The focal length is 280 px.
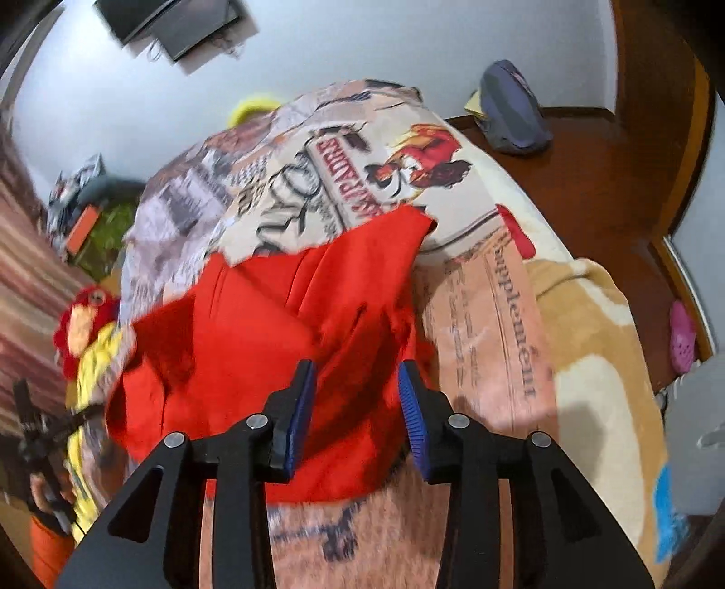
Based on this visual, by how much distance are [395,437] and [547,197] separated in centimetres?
109.6

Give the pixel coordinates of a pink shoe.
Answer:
(682, 335)

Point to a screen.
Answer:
(177, 22)

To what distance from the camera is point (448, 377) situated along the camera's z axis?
0.20m

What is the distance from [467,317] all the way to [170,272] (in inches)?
24.04

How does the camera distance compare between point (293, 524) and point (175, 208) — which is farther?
point (175, 208)

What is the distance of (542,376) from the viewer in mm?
156

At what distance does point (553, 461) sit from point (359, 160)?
44.7cm

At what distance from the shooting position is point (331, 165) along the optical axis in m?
0.41

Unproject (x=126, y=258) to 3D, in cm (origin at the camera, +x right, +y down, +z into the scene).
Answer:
(-60.8, -11.0, 55.7)

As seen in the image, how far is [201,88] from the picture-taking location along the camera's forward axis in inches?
35.80

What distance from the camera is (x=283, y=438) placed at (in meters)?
0.07

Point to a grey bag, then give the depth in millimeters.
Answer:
(512, 108), 852 millimeters

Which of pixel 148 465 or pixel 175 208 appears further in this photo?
pixel 175 208

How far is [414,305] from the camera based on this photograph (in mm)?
245

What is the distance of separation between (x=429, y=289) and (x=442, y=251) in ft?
0.17

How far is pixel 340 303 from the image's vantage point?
207 millimetres

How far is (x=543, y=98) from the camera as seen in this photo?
3.155ft

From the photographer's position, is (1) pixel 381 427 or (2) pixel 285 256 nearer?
(1) pixel 381 427

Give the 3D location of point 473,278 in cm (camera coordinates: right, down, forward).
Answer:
(10.7, -1.9, 23.2)

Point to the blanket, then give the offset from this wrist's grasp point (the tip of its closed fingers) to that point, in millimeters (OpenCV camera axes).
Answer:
[480, 317], offset (101, -22, 78)
